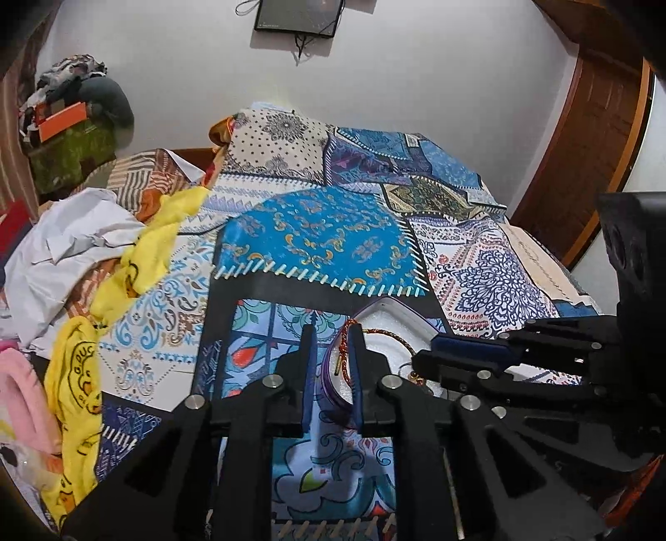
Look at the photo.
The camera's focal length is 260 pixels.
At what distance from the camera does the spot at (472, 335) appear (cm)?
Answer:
Around 20.3 centimetres.
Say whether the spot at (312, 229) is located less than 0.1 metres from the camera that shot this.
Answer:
no
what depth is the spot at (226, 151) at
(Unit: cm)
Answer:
The camera is 48.6 centimetres from the spot at (226, 151).
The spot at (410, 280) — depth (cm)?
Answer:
That's 26.5 centimetres.
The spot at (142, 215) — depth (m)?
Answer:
Somewhere near 0.566 metres.
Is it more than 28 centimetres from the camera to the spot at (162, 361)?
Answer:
no
